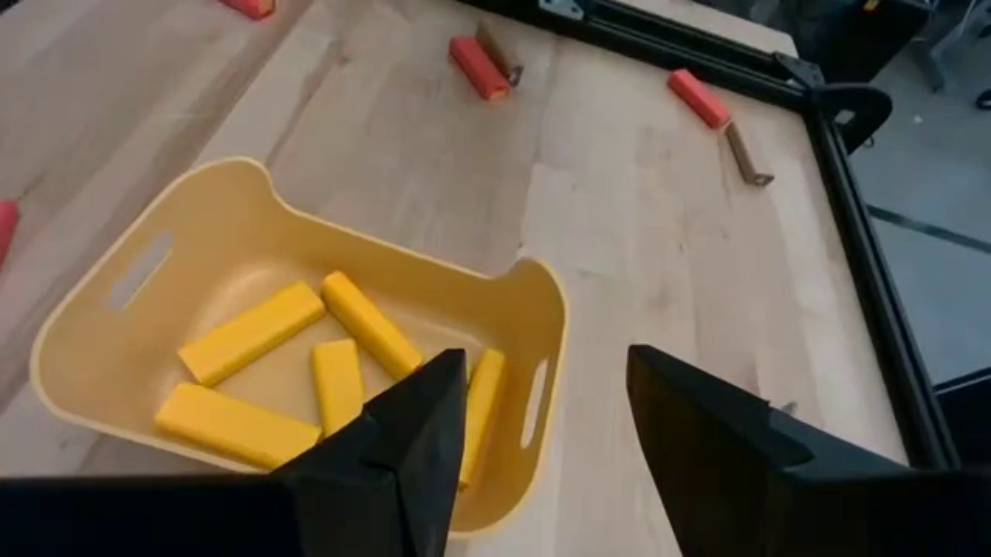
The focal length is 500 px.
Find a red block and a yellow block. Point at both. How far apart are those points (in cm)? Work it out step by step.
Red block: pixel (686, 85), depth ~ 51.8 cm
Yellow block: pixel (259, 330), depth ~ 26.9 cm
Offset in the image plane ~ 39.9 cm
Depth offset = 51.8 - 26.9 = 24.9 cm
Distance = sqrt(offset in the image plane**2 + depth offset**2) = sqrt(39.9**2 + 24.9**2) = 47.0 cm
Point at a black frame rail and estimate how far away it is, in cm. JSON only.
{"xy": [844, 110], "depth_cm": 57.4}
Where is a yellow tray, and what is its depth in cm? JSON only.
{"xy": [219, 245], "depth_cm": 27.4}
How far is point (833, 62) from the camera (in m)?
2.107
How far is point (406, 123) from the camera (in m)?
0.407
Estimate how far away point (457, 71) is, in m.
0.461
